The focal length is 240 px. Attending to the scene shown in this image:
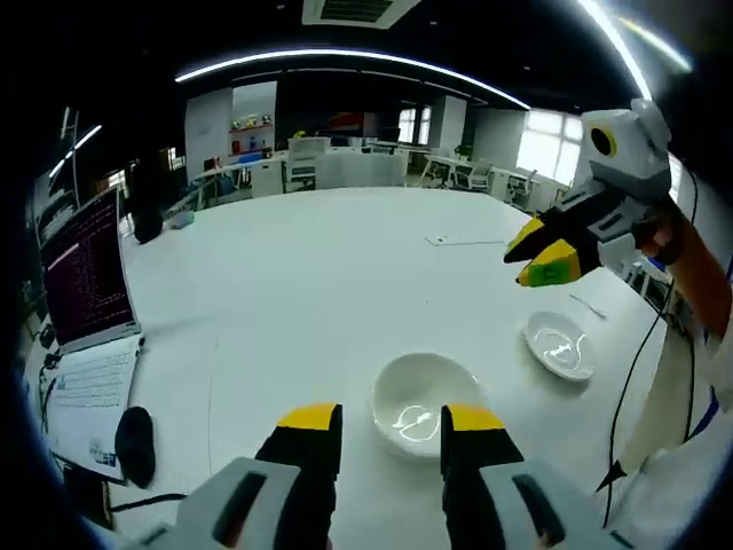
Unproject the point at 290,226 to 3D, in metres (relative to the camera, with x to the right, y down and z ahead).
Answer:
(-0.259, -0.194, 0.605)

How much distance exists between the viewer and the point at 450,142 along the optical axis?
5256 millimetres

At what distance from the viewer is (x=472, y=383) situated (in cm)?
19.7

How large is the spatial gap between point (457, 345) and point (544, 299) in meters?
0.264

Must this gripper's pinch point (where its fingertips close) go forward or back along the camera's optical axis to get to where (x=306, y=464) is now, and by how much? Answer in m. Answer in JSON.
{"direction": "back", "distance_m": 0.062}

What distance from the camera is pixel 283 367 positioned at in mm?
266

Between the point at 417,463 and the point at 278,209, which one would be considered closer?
the point at 417,463

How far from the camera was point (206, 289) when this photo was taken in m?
0.365

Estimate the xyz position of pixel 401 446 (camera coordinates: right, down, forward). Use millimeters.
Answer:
(12, 113, 160)

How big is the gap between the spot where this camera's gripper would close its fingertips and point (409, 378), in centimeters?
10.7

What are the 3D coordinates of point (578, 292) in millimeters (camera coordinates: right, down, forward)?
(491, -12, 470)

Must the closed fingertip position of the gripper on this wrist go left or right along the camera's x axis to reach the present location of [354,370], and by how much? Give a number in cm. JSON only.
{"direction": "left", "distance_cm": 3.4}

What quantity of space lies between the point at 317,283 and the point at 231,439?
28.4cm

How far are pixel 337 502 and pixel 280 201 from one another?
3.018 feet

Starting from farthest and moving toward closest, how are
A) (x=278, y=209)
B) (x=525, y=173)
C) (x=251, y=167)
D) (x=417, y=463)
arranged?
(x=525, y=173)
(x=251, y=167)
(x=278, y=209)
(x=417, y=463)

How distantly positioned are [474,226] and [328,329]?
603 millimetres

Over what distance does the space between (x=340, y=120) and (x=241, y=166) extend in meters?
3.164

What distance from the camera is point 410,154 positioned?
17.141ft

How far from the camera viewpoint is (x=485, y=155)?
5.375 meters

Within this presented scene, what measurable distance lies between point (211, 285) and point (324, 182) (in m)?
0.815

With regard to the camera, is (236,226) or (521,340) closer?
(521,340)

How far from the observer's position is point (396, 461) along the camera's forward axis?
0.631 feet

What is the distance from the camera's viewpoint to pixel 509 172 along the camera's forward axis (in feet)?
12.351

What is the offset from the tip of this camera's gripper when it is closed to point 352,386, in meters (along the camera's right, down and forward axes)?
(-0.034, 0.049, 0.132)

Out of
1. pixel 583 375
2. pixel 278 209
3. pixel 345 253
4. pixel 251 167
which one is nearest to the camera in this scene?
pixel 583 375

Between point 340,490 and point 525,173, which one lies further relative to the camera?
point 525,173

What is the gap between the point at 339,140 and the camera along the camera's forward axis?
4547 millimetres
